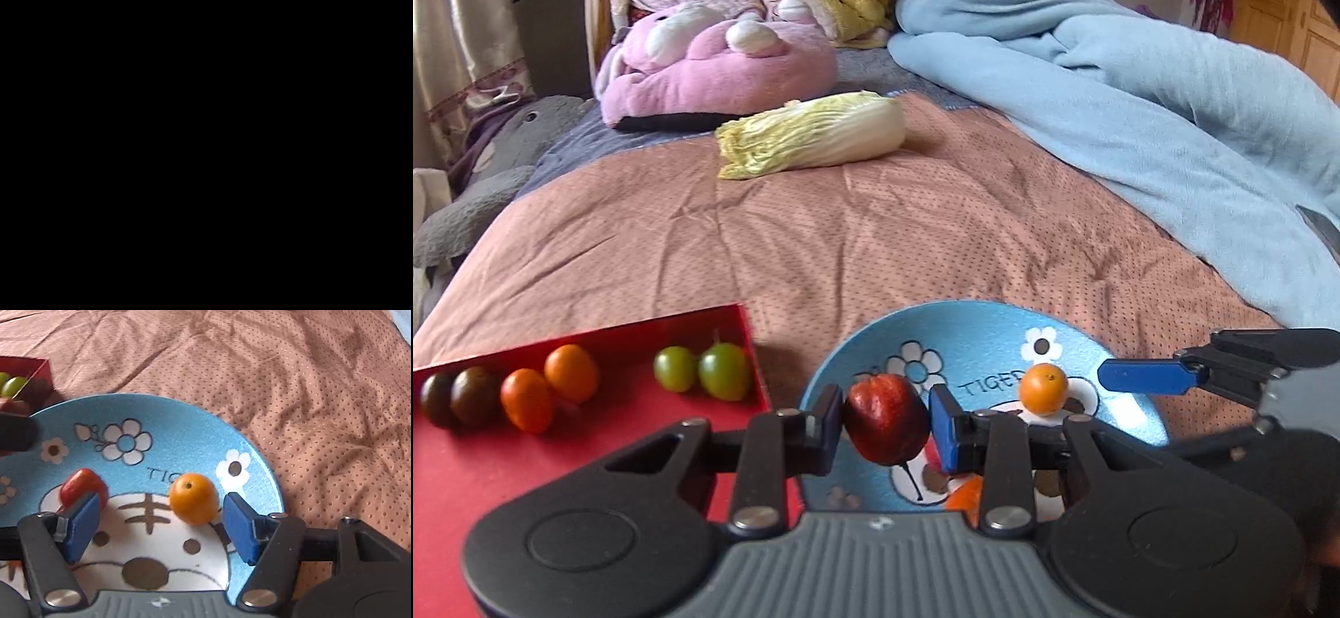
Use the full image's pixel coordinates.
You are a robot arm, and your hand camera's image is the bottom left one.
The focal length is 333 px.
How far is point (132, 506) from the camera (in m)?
0.213
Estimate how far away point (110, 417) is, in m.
0.257
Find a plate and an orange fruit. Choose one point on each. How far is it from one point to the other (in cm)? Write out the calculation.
Plate: pixel (184, 427), depth ≈ 24.6 cm
Orange fruit: pixel (192, 498), depth ≈ 18.4 cm
Gap across the image ≈ 3.9 cm
Depth gap = 24.6 - 18.4 = 6.2 cm
Straight-line distance = √(gap across the image² + depth gap²) = √(3.9² + 6.2²) = 7.3 cm
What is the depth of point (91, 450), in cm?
24.9
